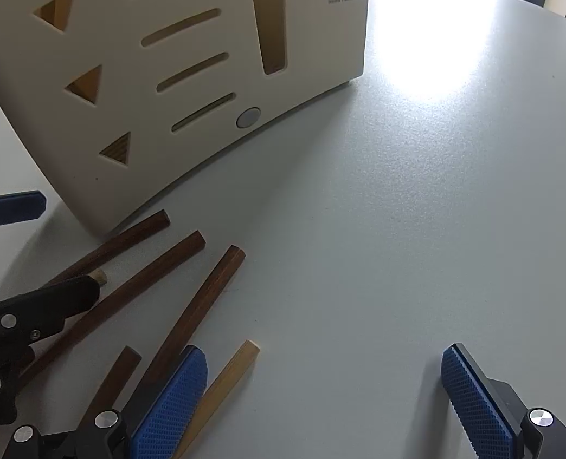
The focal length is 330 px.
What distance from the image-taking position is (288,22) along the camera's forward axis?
14.9 centimetres

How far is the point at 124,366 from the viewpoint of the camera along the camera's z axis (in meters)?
0.119

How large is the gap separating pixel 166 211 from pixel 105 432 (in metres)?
0.119

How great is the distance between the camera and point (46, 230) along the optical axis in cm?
17.4

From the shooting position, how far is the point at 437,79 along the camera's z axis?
0.223 metres

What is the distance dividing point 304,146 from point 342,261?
7.6 cm

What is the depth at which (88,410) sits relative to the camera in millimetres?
110

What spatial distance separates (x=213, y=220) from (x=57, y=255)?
0.326 feet

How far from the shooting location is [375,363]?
0.112 metres

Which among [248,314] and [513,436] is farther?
[248,314]

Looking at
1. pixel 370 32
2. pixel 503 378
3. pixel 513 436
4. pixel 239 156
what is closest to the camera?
pixel 513 436

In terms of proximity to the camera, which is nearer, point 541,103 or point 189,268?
point 189,268

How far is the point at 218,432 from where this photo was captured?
103 mm

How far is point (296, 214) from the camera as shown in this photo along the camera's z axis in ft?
0.510

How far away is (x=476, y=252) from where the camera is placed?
0.437ft

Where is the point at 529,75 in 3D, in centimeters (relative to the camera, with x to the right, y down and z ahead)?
(23.3, -16.3, 23.6)

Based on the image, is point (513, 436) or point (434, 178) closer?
point (513, 436)

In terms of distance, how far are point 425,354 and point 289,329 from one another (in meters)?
0.053

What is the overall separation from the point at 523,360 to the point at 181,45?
0.637 ft

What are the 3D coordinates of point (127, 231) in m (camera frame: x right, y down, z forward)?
(-0.080, 0.000, 0.157)

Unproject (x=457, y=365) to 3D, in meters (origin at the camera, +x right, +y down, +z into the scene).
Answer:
(0.057, 0.044, 0.092)

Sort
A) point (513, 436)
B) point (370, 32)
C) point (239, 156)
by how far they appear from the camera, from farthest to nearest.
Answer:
point (370, 32), point (239, 156), point (513, 436)

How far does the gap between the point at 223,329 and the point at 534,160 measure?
0.206 meters
